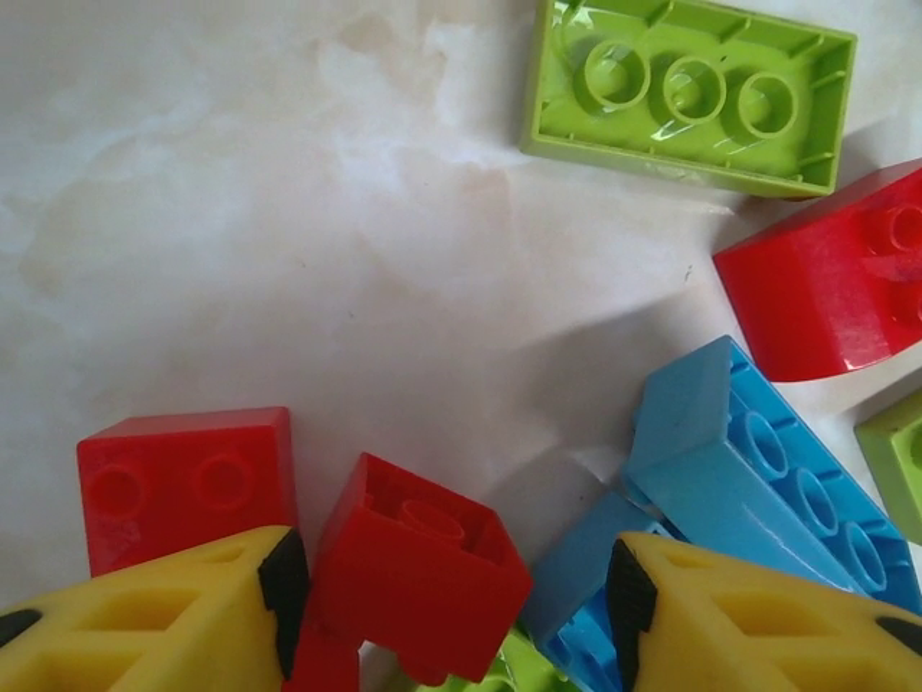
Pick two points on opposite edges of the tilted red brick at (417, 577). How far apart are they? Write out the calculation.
True size ≈ 3.1 cm
Edge pixels: (383, 646), (460, 495)
Size in pixels = √((460 − 383)² + (646 − 495)²) = 169 px
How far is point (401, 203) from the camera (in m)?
0.114
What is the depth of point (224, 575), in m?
0.072
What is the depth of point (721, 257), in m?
0.124
